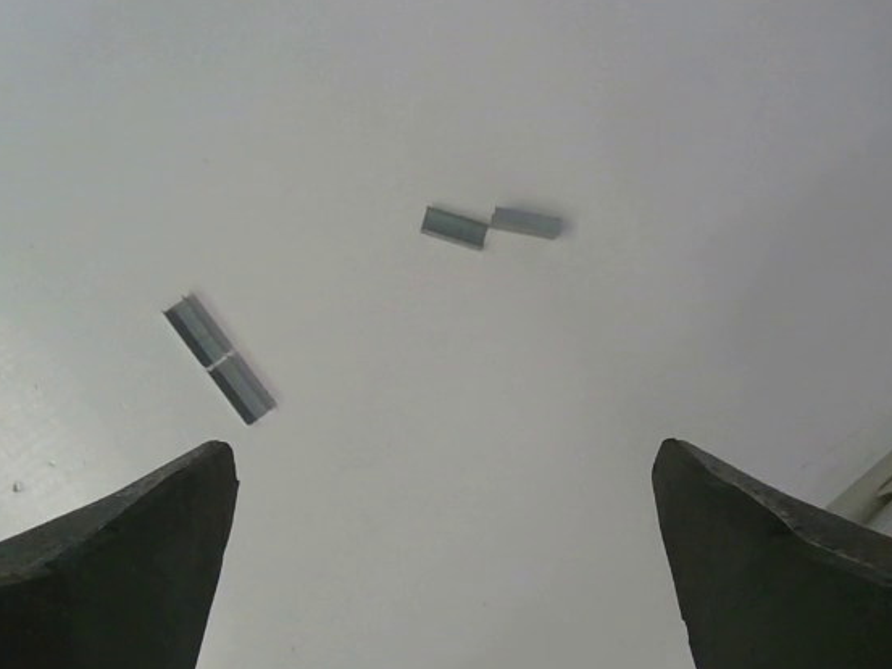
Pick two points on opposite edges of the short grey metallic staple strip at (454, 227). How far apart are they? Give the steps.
True size ≈ 3.2 cm
Endpoints: (425, 219), (485, 237)
Apparent size = √((485 − 425)² + (237 − 219)²) = 63 px
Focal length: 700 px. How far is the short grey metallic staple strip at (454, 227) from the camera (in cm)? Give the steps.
Distance from the camera = focal length × true size ÷ apparent size = 700 × 3.2 ÷ 63 = 35.6 cm
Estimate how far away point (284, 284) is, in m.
0.350
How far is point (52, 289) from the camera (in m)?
0.339
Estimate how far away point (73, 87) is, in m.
0.348
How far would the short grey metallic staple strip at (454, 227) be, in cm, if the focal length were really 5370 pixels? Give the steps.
Distance from the camera = focal length × true size ÷ apparent size = 5370 × 3.2 ÷ 63 = 272.8 cm
